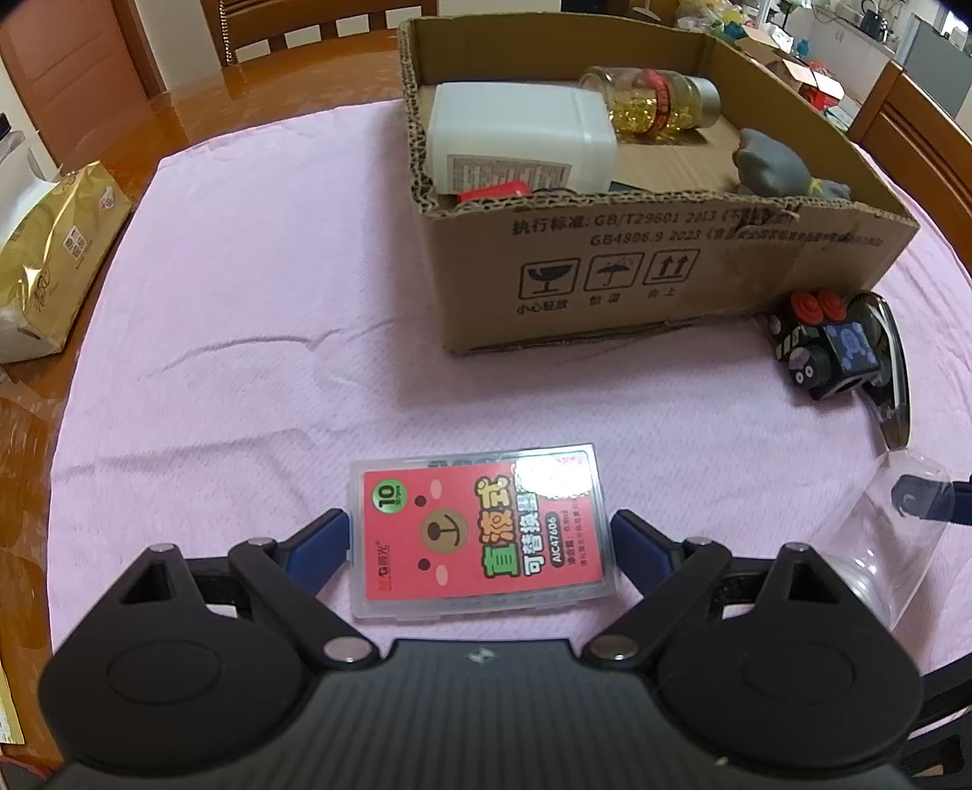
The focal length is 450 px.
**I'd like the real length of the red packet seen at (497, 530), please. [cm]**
8.2cm.

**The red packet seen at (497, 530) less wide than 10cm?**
yes

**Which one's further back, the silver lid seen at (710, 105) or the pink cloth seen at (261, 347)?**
Probably the silver lid.

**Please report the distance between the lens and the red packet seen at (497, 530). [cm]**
Around 13.8cm.

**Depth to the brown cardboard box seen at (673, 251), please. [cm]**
The camera is 14.3cm from the brown cardboard box seen at (673, 251).

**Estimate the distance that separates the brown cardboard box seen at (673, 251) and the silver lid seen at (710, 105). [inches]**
Roughly 7.2in in a straight line.

